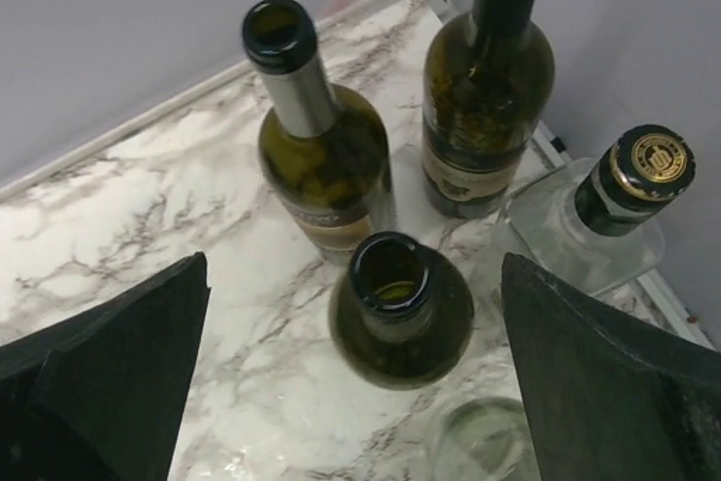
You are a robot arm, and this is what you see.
If a robot that mixes up left and right were told to grab the one on the left in this view, which of the dark green wine bottle at (402, 304) or the labelled bottle at (576, 221) would it grab?
1: the labelled bottle
2: the dark green wine bottle
Answer: 1
If a divider were set up midway between the labelled bottle at (576, 221) and the dark green wine bottle at (402, 304), which compartment would the labelled bottle at (576, 221) end up in, from the camera's view: right or left?
1: left
2: right
Answer: 2
